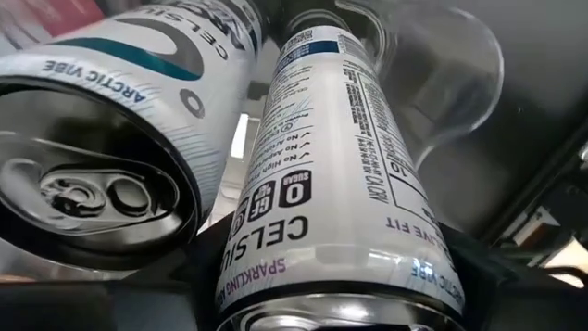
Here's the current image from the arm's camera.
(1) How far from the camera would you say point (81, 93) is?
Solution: 7.7 centimeters
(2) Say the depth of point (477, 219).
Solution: 28.3 centimeters
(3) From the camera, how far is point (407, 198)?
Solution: 7.3 centimeters
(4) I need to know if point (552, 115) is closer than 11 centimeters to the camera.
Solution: no
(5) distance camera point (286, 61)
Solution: 13.4 centimeters
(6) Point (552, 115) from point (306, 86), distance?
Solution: 22.4 centimeters
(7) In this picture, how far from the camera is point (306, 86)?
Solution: 10.6 centimeters
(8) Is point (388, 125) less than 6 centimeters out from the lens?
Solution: no
